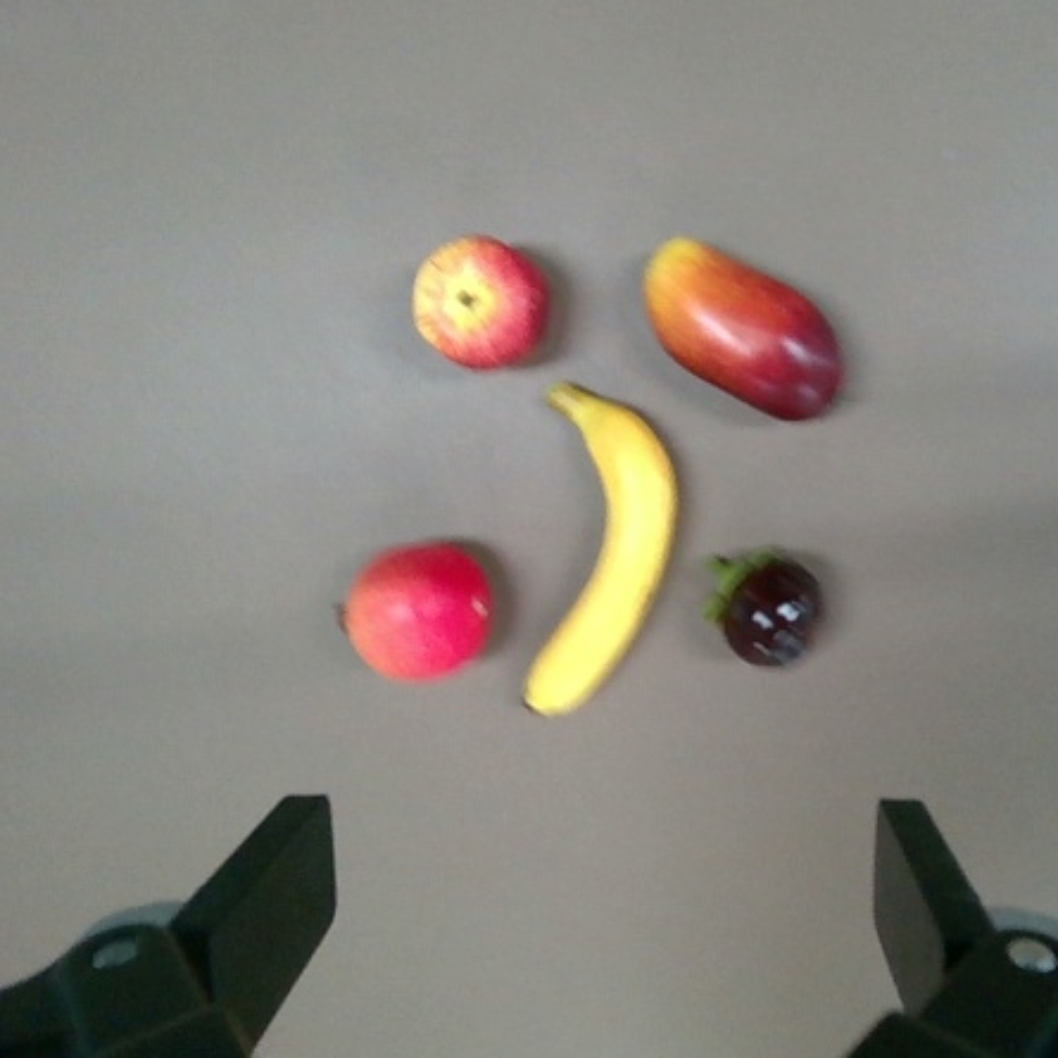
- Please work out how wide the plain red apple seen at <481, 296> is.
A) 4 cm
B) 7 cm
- B)
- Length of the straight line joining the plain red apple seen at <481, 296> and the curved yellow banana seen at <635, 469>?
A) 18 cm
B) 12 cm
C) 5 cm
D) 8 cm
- B)
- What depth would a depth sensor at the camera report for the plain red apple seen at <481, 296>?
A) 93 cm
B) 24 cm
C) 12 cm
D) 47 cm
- D)
